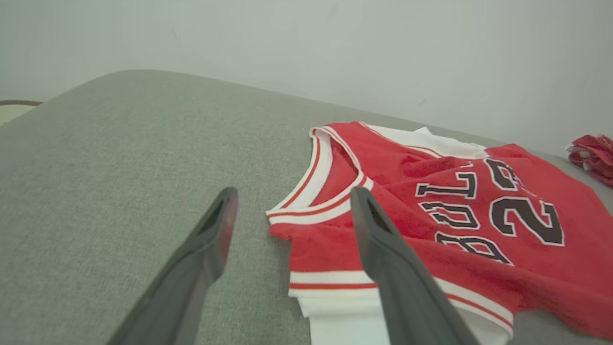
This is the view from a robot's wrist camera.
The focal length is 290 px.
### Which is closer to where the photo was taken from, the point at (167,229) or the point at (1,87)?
point at (167,229)

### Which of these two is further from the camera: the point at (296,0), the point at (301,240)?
point at (296,0)

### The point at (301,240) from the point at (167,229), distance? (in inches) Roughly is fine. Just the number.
4

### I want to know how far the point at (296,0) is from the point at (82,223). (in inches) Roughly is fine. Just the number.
21

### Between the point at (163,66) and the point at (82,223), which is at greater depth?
point at (163,66)

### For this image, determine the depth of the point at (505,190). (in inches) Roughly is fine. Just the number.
11

